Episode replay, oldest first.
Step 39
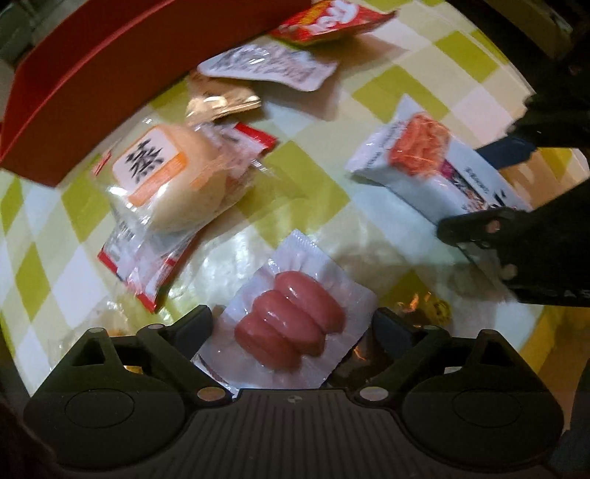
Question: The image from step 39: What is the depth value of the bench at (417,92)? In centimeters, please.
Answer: 15.7

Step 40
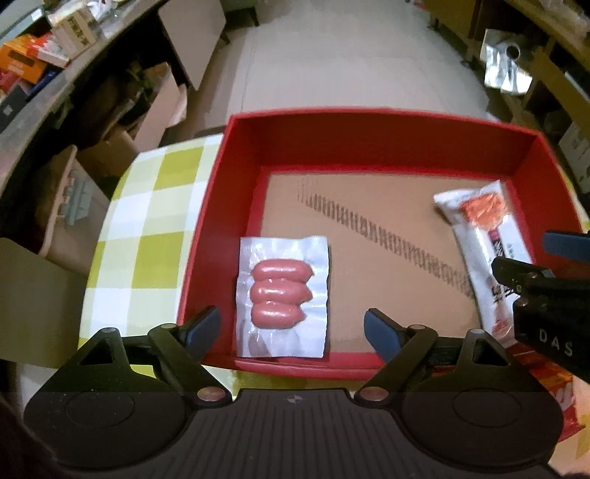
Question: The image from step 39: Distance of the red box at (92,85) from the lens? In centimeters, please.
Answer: 11.3

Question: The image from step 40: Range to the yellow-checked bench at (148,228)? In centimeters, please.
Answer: 25.6

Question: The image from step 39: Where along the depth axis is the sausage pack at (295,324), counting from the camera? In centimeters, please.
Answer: 12.7

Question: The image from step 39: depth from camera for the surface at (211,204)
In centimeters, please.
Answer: 13.3

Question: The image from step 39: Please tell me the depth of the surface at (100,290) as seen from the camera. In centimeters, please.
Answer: 14.4

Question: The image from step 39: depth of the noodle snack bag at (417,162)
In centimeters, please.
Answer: 12.6

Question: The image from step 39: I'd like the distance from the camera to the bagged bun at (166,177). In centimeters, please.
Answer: 10.6

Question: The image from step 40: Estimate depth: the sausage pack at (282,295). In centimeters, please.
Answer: 19.1

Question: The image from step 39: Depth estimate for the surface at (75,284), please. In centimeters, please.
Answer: 14.5

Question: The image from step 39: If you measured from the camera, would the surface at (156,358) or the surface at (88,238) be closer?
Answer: surface at (156,358)

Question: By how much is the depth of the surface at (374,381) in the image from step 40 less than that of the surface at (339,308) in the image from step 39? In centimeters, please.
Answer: 6.9

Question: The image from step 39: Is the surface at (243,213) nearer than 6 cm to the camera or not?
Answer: no

